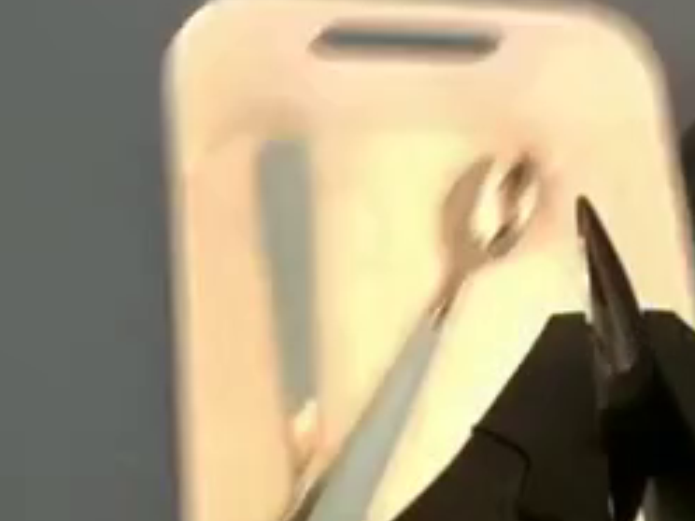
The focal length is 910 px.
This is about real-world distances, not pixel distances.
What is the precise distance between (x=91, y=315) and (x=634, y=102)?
0.174 metres

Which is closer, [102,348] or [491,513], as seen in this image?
[491,513]

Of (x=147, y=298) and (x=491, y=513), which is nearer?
(x=491, y=513)

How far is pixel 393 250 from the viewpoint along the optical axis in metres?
0.304

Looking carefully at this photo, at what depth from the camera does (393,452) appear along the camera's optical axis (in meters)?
0.288

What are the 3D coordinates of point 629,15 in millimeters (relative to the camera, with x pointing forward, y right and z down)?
(361, 116, -101)

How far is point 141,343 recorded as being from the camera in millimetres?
293

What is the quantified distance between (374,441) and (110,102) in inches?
5.40

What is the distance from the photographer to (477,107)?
0.301 metres

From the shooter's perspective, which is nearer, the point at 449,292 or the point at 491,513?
the point at 491,513

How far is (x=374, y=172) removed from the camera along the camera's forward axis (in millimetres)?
308

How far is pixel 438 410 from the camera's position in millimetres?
294

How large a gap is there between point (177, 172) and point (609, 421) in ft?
0.660

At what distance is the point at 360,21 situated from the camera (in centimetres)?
25.3

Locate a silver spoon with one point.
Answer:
[603,309]

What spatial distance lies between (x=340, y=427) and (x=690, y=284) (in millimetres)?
114

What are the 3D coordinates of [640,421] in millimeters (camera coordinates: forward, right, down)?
(83, 27, 15)

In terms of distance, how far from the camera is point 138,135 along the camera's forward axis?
309 mm
